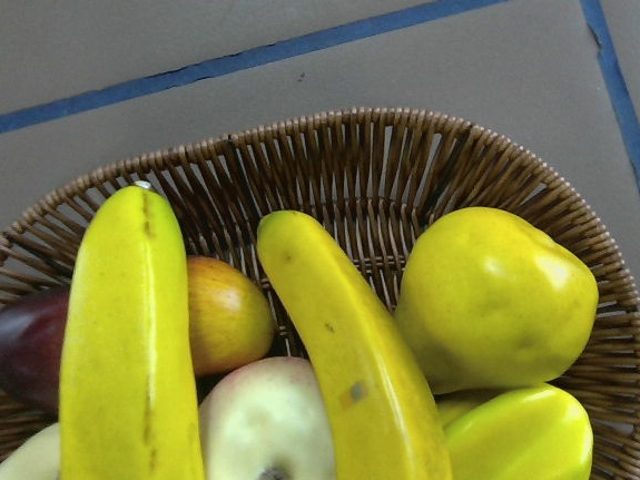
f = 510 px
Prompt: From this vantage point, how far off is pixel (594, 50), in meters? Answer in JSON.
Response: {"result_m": 0.269}

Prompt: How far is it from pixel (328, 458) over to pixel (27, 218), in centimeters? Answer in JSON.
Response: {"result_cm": 16.6}

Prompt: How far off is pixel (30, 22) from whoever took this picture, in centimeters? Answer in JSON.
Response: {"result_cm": 28.8}

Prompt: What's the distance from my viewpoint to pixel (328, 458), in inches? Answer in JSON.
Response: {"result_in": 7.1}

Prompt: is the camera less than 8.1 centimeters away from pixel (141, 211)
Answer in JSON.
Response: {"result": false}

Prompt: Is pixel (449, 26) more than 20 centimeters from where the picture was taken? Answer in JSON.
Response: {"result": true}

